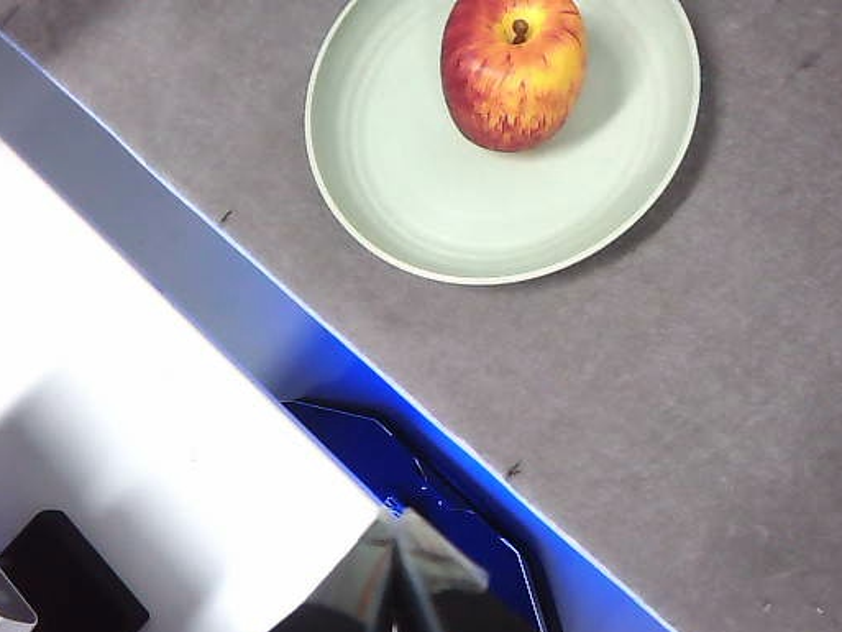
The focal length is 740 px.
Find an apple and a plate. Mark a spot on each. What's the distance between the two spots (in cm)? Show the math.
Apple: at (514, 69), depth ≈ 33.1 cm
Plate: at (401, 183), depth ≈ 40.6 cm
Gap across the image ≈ 5.8 cm
Depth gap = 40.6 - 33.1 = 7.5 cm
Straight-line distance = sqrt(gap across the image^2 + depth gap^2) = sqrt(5.8^2 + 7.5^2) = 9.5 cm
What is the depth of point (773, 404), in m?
0.35
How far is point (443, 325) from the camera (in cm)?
39.1
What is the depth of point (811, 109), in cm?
36.7
